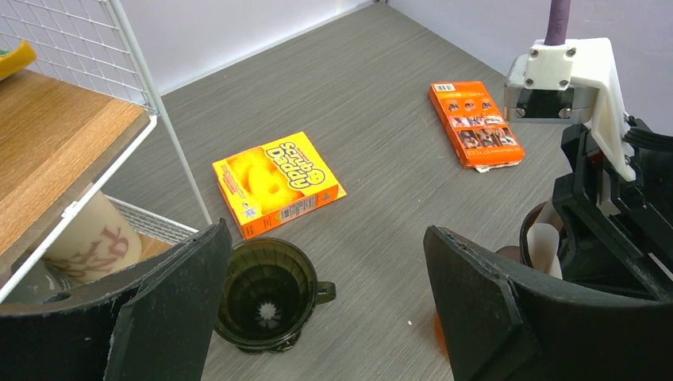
- Distance the end effector must still advance to come level with the orange box located at column 276, row 180?
- 21.3 cm
- How big is the sideways gap from the hand to the orange box located at column 276, row 180, and which way?
- 7.3 cm to the left
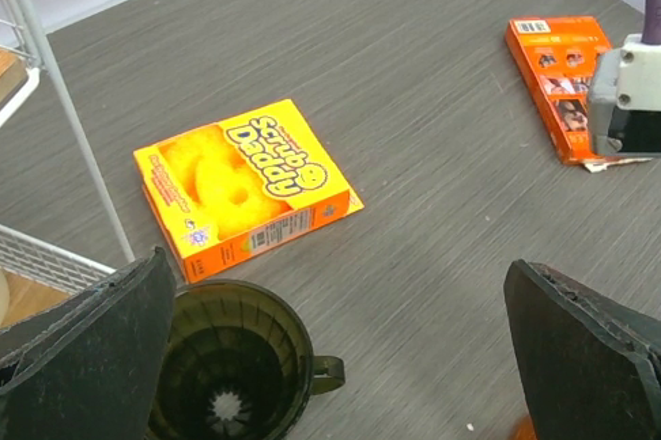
- Distance the end effector must still advance to come level with the orange box located at column 245, row 185?
- 21.0 cm
- How big is the sideways gap from the hand to the orange box located at column 245, row 185, and which way?
- 7.8 cm to the left
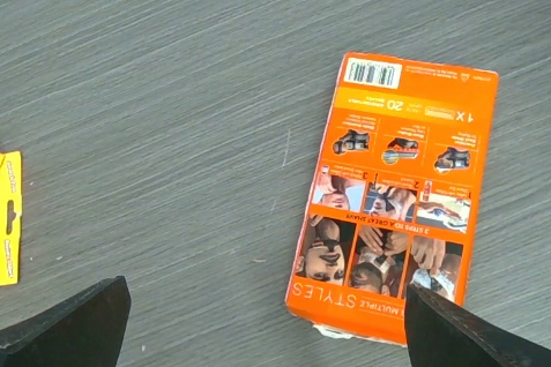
- Distance the end effector must still advance to come level with the orange printed carton located at column 391, row 214?
- 12.4 cm
- How big is the sideways gap from the hand to the orange printed carton located at column 391, row 214, and which way?
- 7.5 cm to the right
